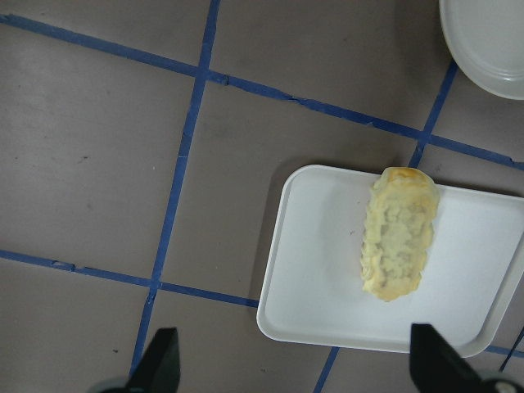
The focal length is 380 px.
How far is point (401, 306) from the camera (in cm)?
46.2
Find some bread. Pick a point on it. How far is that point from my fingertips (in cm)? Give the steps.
Where the fingertips would meet: at (291, 333), depth: about 16.0 cm
Bread: at (403, 205), depth: about 36.5 cm
Forward = object depth - fingertip depth = 36.5 - 16.0 = 20.5 cm
Right of the fingertips: about 12.2 cm
Down from the fingertips: about -4.9 cm
Total distance = sqrt(forward^2 + right^2 + down^2) = sqrt(20.5^2 + 12.2^2 + (-4.9)^2) = 24.4 cm
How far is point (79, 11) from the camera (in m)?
0.34
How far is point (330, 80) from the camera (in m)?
0.37
